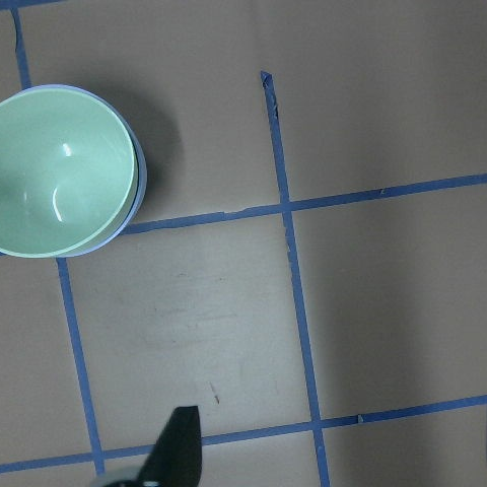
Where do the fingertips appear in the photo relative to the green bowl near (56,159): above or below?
Below
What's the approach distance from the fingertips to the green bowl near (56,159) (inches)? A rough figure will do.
13 inches
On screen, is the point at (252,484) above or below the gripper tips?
Below
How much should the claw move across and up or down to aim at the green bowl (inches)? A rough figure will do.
Left 10 inches and up 4 inches
